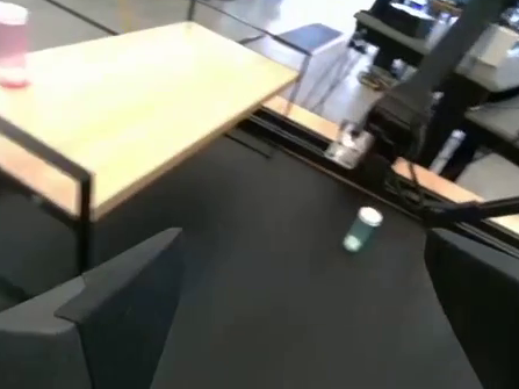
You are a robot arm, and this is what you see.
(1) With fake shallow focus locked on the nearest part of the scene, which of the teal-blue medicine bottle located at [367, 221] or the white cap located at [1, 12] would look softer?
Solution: the teal-blue medicine bottle
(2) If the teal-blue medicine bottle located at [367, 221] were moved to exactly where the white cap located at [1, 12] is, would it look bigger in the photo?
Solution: yes
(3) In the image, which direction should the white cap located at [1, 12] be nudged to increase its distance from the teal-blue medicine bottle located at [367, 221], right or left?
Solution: left
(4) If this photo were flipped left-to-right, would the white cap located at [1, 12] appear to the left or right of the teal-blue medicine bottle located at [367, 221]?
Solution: right
